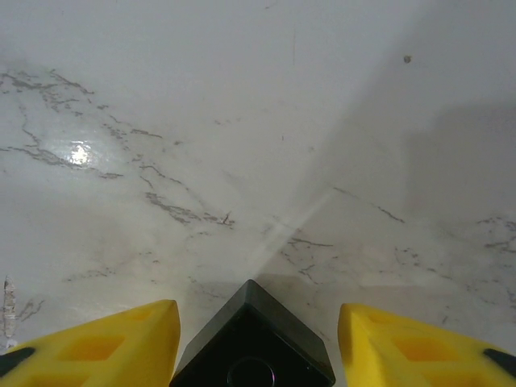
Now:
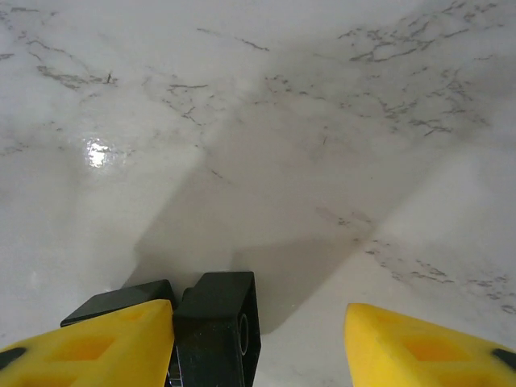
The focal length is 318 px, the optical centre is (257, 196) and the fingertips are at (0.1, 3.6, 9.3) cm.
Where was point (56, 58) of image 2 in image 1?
[169, 188]
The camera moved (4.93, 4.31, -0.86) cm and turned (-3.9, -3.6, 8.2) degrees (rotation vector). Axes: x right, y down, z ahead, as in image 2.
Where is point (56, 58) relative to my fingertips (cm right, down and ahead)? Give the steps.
In image 1: (169, 188)
Lens distortion: small
With the camera's turn undone = (169, 188) rotated by (3.9, 3.6, -8.2) degrees = (188, 178)
Disparity in x = 188 - 56 = 132 px
Pixels from centre = 188 - 257 = -69 px
Depth = (focal length * move right - pixels from centre * move ahead) / disparity = (318 * 4.93 - (-69) * (-0.86)) / 132 = (1567.74 - 59.34) / 132 = 1508.4 / 132 = 11.4 cm
Right of the camera = (x - centre x) * depth / focal length = (56 - 257) * 11.4 / 318 = -7.2 cm
Down from the camera = (y - centre y) * depth / focal length = (58 - 196) * 11.4 / 318 = -4.9 cm
Offset = (right, down, depth) - fingertips = (-7.2, -4.9, 11.4) - (0.1, 3.6, 9.3) = (-7.3, -8.5, 2.1) cm
If I closed now, would that point be between the fingertips? no
